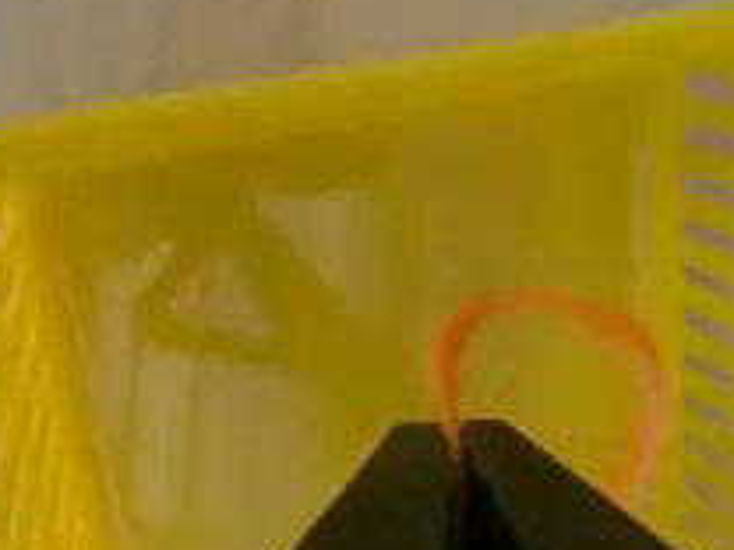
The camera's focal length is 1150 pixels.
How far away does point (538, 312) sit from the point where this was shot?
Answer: 16.9cm or so.
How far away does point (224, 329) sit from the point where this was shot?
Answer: 15.5cm or so.
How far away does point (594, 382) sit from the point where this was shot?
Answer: 17.5cm or so.
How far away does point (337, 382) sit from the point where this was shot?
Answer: 16.3cm or so.
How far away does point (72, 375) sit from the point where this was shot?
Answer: 14.8cm or so.
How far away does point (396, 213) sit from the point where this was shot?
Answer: 15.7cm or so.
